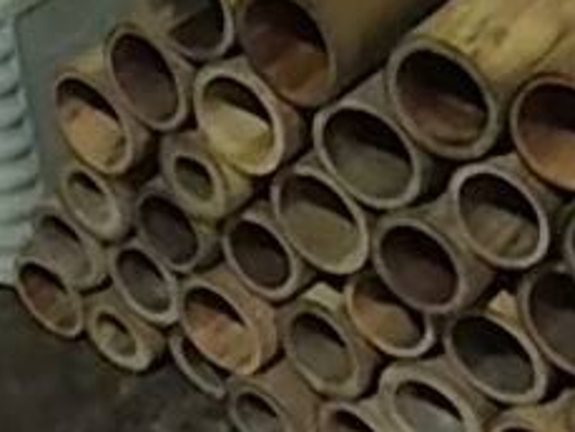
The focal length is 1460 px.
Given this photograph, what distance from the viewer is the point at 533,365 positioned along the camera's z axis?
634mm

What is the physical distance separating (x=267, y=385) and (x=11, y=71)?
0.224m

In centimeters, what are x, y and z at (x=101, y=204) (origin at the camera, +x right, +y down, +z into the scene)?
(-9.5, -0.6, 75.5)

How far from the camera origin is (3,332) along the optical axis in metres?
0.865

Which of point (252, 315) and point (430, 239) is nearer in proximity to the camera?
point (430, 239)

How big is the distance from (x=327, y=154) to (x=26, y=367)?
289 millimetres

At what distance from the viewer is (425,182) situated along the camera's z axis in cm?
60.0

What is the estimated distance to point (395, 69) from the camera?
0.573 meters

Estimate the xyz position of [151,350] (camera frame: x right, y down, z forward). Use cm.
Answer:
(-7.4, 7.4, 80.9)

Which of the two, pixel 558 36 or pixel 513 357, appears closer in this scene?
pixel 558 36

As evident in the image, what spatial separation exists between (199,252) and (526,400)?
180 millimetres

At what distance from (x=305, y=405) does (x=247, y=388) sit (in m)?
0.033

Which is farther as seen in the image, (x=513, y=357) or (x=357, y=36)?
(x=513, y=357)

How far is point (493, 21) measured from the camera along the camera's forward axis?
21.92 inches

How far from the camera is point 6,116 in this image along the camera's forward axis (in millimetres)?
811

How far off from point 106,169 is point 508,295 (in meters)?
0.217

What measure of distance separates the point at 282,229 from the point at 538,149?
16.6 cm

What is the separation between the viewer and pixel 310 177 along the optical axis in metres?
0.649

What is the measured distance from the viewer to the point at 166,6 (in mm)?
646

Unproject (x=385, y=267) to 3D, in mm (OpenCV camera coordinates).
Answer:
(43, 22, 637)

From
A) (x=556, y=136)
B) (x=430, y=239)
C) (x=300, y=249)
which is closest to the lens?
(x=556, y=136)

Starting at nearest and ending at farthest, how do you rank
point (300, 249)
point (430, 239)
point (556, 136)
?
point (556, 136) < point (430, 239) < point (300, 249)

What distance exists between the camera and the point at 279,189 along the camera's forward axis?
26.29 inches
